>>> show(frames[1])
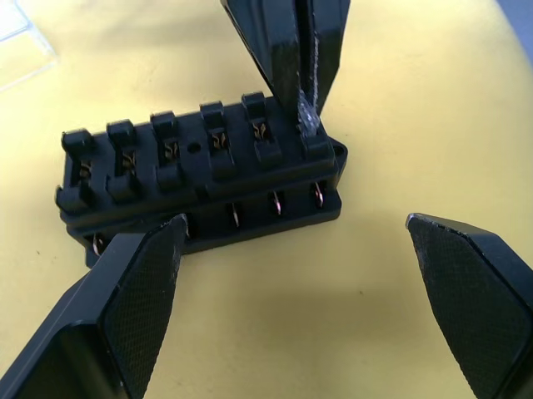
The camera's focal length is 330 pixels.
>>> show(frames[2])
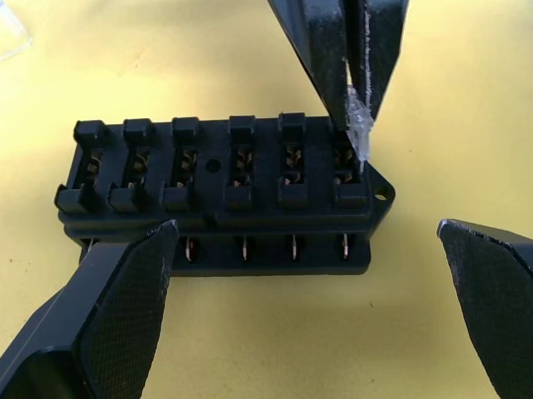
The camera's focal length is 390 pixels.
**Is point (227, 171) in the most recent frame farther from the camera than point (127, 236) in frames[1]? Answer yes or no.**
yes

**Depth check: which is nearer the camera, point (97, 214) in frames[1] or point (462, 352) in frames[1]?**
point (462, 352) in frames[1]

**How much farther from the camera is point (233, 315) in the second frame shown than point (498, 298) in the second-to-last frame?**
2.1 in

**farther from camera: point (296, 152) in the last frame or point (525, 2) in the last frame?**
point (525, 2) in the last frame

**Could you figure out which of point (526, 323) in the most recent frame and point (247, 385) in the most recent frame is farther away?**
point (247, 385) in the most recent frame

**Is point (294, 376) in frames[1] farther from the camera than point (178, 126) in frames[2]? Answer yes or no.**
no

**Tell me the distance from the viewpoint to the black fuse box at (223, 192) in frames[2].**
4.2 in

